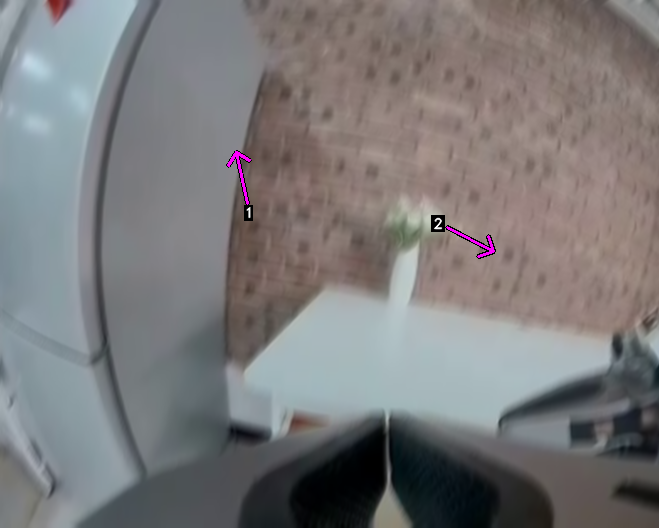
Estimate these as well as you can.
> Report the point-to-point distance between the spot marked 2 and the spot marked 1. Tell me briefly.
Just about 93.0 centimetres.
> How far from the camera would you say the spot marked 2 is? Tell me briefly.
Maybe 79.8 centimetres.
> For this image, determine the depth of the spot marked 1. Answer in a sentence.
The camera is 78.6 centimetres from the spot marked 1.
